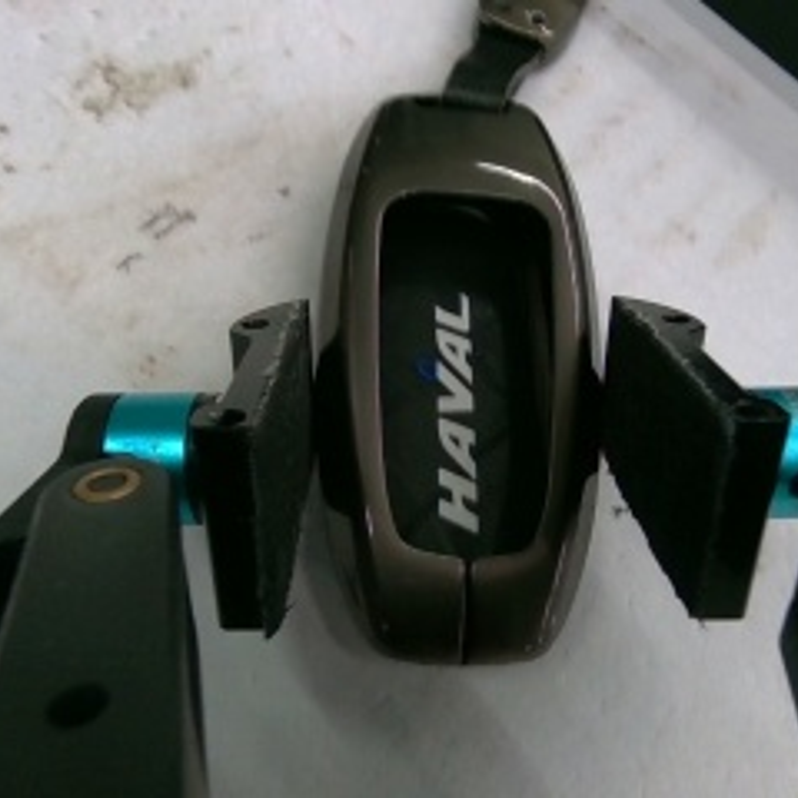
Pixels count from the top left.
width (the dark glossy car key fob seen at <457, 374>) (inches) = 1.5
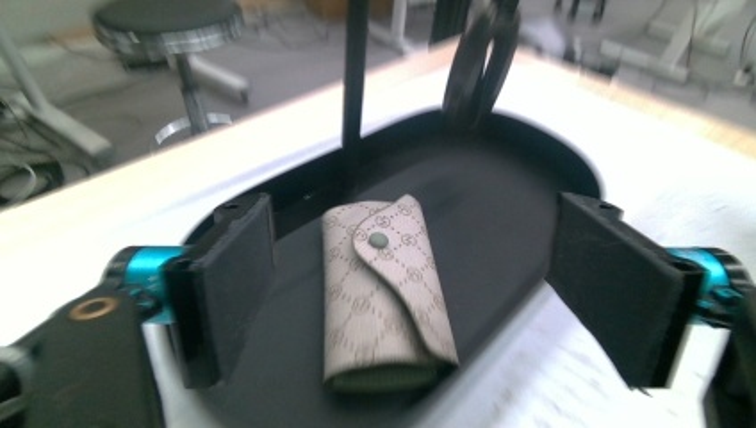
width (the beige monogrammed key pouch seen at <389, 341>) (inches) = 2.2
